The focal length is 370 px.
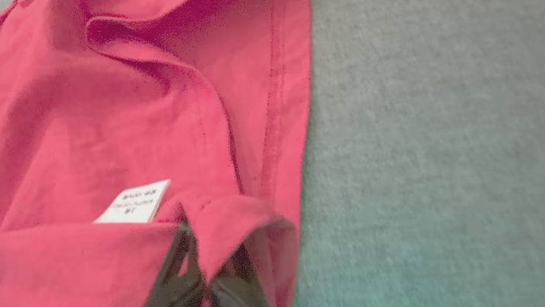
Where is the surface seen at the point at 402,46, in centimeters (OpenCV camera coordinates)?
(5.3, -4.4, 17.4)

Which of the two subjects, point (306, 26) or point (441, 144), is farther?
point (306, 26)

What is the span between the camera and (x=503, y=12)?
17.7 centimetres

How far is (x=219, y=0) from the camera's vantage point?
0.185 metres

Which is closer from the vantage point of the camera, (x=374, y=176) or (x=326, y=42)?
(x=374, y=176)

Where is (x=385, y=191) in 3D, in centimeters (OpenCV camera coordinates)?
(4.0, 1.4, 14.4)

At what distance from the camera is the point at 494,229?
0.134 m

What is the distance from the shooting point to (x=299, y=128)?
6.13 inches

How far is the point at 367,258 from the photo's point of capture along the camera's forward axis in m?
0.133

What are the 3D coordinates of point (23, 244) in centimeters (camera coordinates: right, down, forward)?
(-9.2, 3.3, 12.2)

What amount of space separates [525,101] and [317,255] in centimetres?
9.5

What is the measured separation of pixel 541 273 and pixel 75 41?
0.661 ft

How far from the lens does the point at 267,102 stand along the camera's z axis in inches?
6.42

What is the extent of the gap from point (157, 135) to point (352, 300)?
4.03 inches

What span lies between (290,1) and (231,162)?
88 millimetres

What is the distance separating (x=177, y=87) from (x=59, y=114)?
0.055 meters

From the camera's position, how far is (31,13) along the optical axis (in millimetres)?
188

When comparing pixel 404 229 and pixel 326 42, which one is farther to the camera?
pixel 326 42

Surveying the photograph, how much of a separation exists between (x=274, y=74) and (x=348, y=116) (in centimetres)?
3.6

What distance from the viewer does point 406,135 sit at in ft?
0.504

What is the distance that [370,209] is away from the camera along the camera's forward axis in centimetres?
14.1
